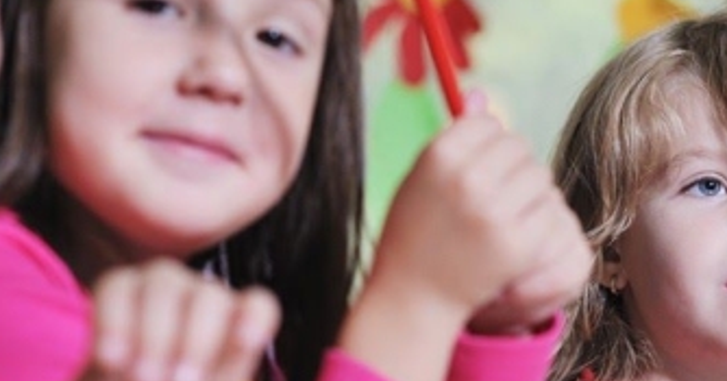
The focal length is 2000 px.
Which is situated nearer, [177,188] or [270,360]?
[177,188]

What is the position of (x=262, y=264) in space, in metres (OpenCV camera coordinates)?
(-0.05, 0.04, 1.00)

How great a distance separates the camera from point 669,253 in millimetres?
1287

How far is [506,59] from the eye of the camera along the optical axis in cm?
278

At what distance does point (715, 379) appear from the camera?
132cm

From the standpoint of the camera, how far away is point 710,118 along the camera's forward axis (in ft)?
4.23

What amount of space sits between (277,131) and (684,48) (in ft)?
1.78

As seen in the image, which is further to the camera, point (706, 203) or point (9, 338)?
point (706, 203)

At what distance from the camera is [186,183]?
838mm

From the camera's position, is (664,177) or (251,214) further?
(664,177)

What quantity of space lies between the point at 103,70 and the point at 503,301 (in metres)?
0.19

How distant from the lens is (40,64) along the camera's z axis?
2.87ft

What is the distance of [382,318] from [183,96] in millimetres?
134

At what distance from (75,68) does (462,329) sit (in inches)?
7.7

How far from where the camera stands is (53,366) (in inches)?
30.9

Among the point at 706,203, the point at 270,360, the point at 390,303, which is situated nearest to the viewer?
the point at 390,303

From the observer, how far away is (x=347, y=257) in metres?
1.00

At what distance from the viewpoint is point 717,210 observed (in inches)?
50.3

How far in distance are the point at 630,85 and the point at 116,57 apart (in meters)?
0.57

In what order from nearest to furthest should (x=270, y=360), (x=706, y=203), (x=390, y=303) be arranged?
(x=390, y=303), (x=270, y=360), (x=706, y=203)

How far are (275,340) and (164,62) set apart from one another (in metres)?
0.21

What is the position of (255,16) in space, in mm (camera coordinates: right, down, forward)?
(-46, -74, 858)

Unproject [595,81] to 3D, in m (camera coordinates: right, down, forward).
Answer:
(0.16, -0.08, 1.39)
